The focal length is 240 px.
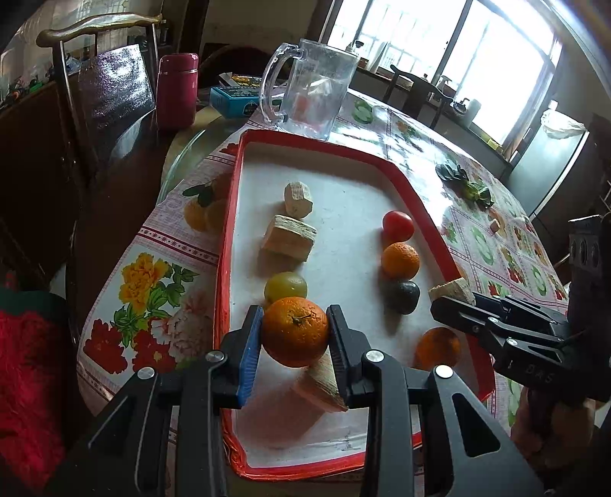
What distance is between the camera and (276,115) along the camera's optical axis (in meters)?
0.262

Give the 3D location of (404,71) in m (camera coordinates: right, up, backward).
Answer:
(0.693, 1.117, -1.028)

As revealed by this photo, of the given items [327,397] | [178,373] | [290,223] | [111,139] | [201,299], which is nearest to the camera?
[178,373]

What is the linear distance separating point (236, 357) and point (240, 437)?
0.063 meters

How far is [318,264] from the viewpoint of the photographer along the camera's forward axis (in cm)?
18.5

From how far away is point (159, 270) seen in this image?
0.483 feet

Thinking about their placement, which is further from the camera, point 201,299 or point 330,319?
point 201,299

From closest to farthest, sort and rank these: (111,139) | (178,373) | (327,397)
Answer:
(178,373), (327,397), (111,139)

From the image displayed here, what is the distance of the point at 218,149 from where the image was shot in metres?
0.255

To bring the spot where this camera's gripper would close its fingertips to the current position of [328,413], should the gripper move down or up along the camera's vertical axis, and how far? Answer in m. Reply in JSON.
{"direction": "down", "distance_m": 0.063}

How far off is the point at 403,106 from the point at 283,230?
5.032 feet

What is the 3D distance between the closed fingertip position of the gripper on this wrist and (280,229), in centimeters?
6.0

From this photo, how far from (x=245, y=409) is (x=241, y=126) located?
1.149 ft

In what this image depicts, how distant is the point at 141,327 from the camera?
0.398 feet

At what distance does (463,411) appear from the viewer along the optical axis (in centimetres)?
4.6

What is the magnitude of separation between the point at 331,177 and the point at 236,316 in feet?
0.650

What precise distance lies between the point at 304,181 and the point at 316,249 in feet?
0.302

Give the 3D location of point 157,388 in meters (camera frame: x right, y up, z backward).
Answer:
(-0.046, -0.047, -0.060)

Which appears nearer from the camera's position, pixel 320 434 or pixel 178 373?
pixel 178 373

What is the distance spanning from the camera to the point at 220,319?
109 mm

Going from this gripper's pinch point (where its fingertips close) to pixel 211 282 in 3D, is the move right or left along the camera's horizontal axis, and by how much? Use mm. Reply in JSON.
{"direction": "left", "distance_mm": 56}

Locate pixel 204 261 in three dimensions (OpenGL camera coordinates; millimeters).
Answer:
(-65, -7, -162)

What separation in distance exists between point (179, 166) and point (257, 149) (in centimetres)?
9.1

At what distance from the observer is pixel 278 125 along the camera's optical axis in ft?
0.954

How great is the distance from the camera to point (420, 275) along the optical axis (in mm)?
210

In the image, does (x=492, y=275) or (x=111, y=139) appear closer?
(x=492, y=275)

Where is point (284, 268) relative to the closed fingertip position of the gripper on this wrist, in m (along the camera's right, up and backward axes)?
(-0.007, 0.021, -0.044)
